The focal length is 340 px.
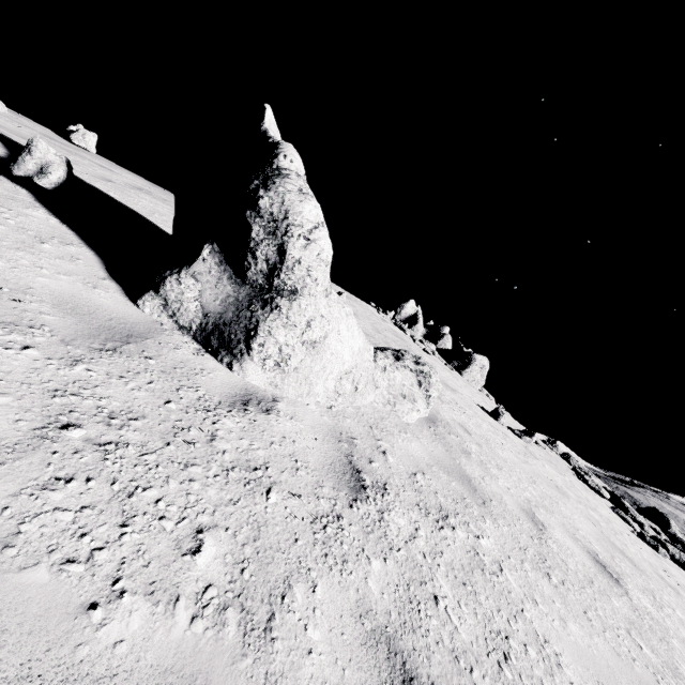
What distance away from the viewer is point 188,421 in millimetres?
2277

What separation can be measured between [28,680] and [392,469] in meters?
2.82

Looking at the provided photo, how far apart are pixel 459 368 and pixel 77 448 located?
27648 millimetres

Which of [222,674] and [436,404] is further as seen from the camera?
[436,404]

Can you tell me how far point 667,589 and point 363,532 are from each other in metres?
6.86

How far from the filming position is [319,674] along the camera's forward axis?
4.44ft

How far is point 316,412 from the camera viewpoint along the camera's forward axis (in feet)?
11.7

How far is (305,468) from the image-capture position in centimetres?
256

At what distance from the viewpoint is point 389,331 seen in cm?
1443

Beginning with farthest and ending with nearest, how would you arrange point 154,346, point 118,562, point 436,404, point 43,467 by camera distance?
point 436,404 → point 154,346 → point 43,467 → point 118,562

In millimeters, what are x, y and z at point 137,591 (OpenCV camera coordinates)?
(-755, 917, 1262)

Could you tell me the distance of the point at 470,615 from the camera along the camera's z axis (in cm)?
214

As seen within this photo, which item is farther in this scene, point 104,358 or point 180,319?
point 180,319

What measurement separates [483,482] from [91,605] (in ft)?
15.3

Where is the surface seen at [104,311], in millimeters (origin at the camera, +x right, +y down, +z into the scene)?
(-2019, -259, 2904)

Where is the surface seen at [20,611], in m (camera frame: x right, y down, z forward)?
(-0.98, 0.82, 1.04)

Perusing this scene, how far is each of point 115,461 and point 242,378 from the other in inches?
63.8

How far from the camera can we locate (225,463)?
83.3 inches

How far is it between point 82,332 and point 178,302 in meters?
0.97

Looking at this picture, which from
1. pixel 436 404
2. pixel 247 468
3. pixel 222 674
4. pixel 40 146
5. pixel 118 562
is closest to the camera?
pixel 222 674

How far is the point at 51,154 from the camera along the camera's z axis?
4.22m

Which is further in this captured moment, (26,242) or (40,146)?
(40,146)

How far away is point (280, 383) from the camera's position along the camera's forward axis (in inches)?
135
